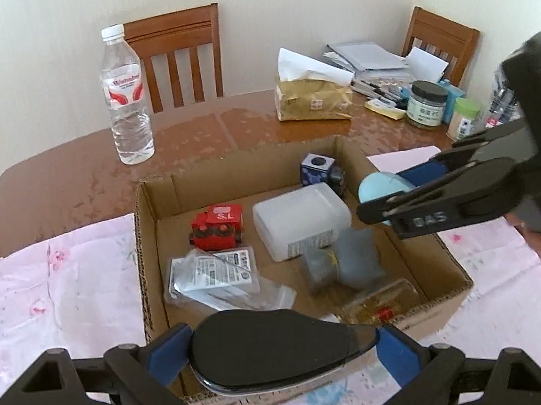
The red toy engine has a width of 5.2 cm.
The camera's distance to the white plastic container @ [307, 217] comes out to 31.8 cm.
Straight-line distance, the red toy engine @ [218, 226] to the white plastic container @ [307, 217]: 8.9 cm.
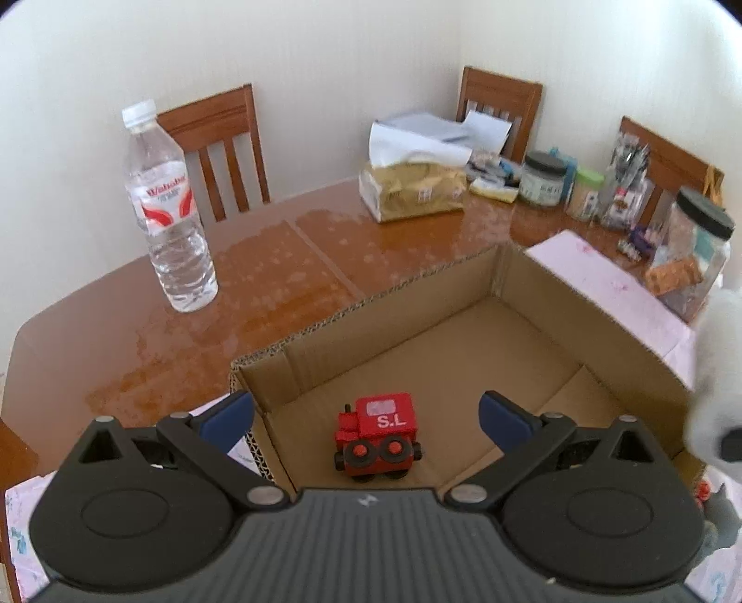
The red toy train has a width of 5.0 cm.
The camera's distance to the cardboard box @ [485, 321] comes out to 30.5 cm.
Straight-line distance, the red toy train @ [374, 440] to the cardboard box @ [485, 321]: 16.4 cm.
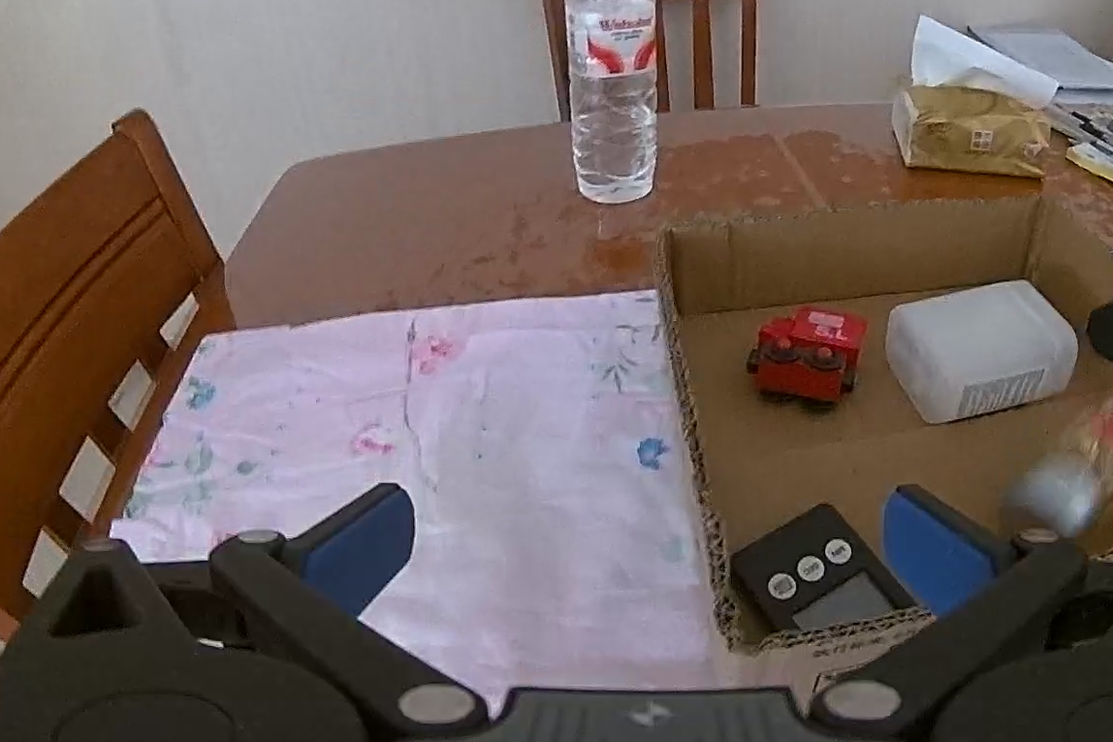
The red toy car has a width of 5.1 cm.
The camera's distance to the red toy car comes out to 34.0 cm.
